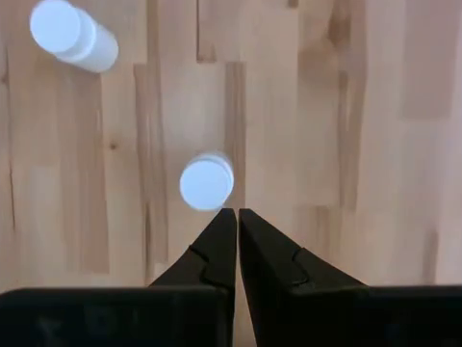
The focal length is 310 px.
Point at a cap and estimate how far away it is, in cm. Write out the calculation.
Pixel: (207, 177)
Edge pixels: (206, 155), (206, 209)
Span in pixels = 209 − 155 = 54 px
Physical span ≈ 3.8 cm
Distance from the camera = focal length × physical span ÷ span in pixels = 310 × 3.8 ÷ 54 = 21.8 cm
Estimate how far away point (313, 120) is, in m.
0.28
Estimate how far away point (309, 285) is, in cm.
5.9
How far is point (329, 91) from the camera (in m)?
0.27
